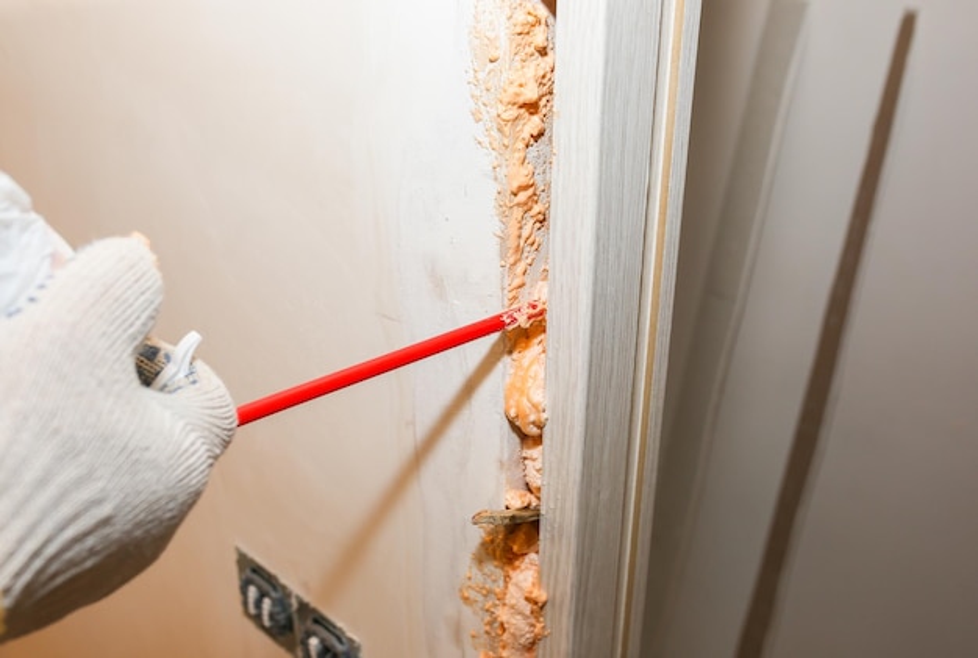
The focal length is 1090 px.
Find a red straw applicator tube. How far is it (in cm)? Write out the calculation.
Location: (385, 364)
Edges: (238, 418), (544, 308)
Span in pixels = √((544 - 238)² + (418 - 308)²) = 325 px
Physical span ≈ 17.0 cm
Distance = focal length × physical span / span in pixels = 1090 × 17.0 / 325 = 57.0 cm
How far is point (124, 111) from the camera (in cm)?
78.0
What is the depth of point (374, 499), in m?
0.70
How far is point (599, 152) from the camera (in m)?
0.53
